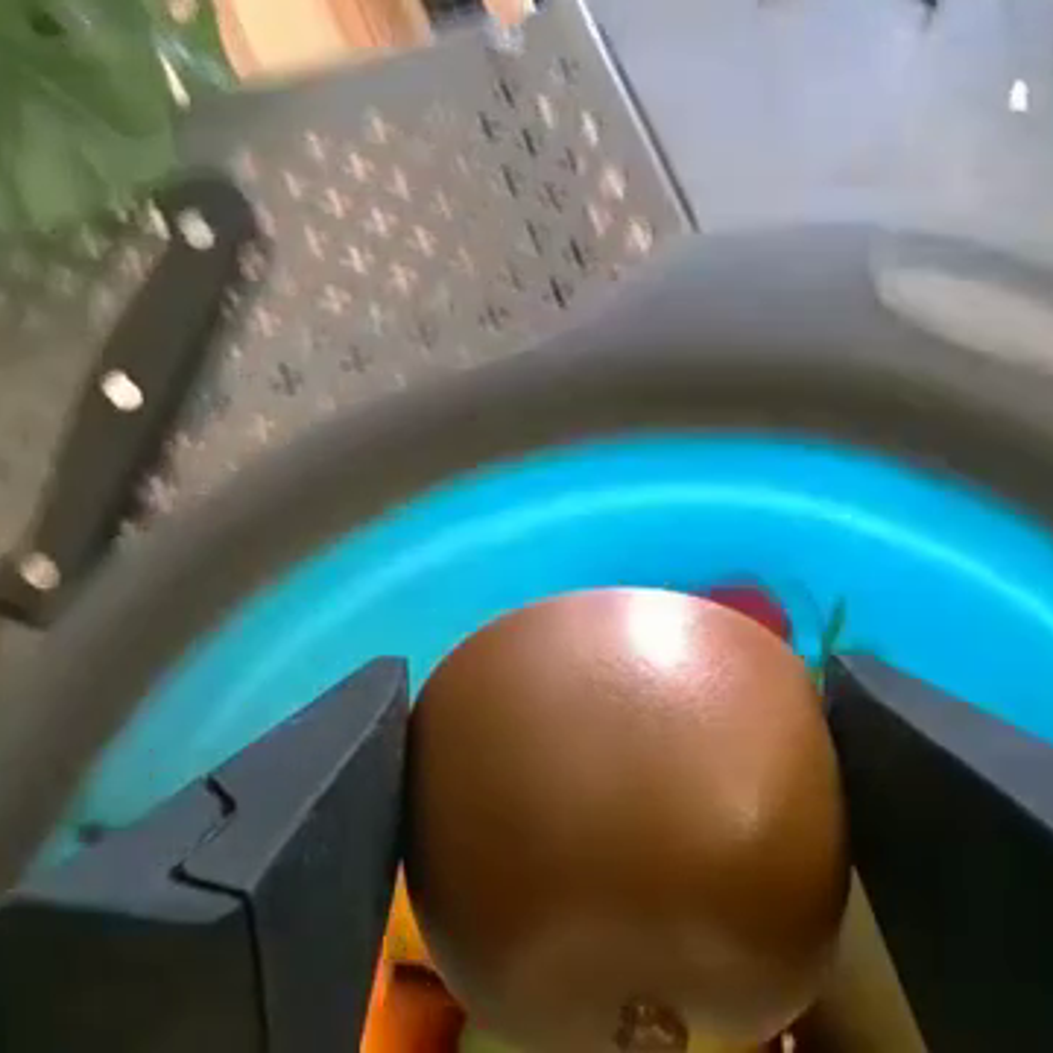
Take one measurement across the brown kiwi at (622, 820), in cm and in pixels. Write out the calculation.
True size ≈ 4.2 cm
Opposite edges: (410, 820), (843, 820)
Size in pixels = 843 − 410 = 433 px
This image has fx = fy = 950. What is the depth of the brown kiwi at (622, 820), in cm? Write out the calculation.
Depth = focal length × true size ÷ size in pixels = 950 × 4.2 ÷ 433 = 9.2 cm
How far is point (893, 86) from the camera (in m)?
1.44
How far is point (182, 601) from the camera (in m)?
0.12
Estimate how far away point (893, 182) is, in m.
1.39
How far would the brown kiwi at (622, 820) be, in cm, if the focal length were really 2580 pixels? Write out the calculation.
Depth = focal length × true size ÷ size in pixels = 2580 × 4.2 ÷ 433 = 25.0 cm
